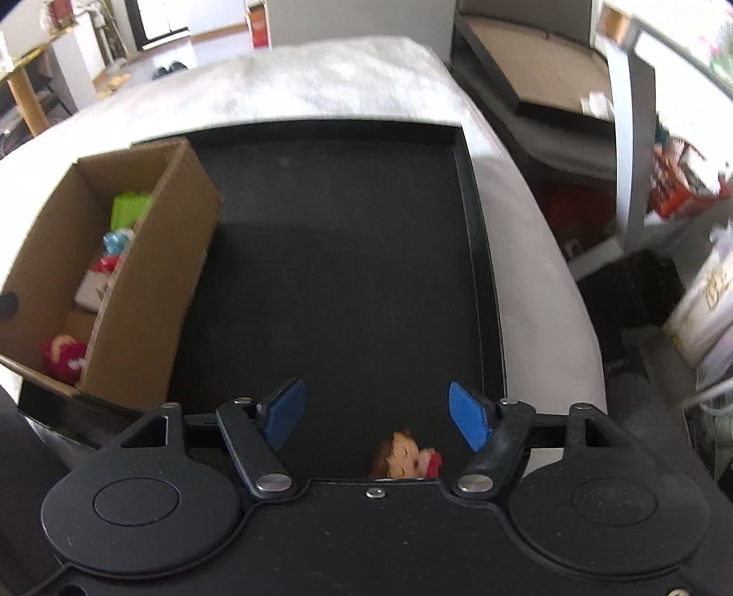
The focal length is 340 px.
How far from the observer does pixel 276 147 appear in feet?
1.01

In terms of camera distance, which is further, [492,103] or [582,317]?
[492,103]

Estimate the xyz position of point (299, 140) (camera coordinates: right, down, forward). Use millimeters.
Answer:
(-76, -160, 309)

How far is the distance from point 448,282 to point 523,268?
0.06m

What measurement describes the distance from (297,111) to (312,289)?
0.26 meters

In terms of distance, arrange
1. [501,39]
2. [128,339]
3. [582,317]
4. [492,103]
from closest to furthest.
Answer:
[128,339], [582,317], [492,103], [501,39]

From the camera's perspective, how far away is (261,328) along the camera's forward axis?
0.22m

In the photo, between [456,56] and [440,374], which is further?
[456,56]

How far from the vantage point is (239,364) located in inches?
8.33

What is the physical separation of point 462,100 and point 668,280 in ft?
1.53

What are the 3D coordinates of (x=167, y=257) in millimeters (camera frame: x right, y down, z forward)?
(-128, -27, 181)

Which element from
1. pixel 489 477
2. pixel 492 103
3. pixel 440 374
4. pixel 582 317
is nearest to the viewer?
pixel 489 477

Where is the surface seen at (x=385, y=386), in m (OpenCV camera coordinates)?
(0.005, 0.053, 0.209)

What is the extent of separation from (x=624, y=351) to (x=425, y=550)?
504mm

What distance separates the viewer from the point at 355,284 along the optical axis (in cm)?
24.3

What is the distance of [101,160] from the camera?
0.622ft

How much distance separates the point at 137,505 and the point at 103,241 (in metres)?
0.31

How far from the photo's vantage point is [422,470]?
16.3 cm

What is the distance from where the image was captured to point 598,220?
1.768 ft

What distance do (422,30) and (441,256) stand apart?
1400 millimetres

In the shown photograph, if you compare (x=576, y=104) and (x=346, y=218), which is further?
(x=576, y=104)

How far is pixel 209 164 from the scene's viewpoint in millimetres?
300

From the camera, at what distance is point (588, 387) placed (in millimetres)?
210
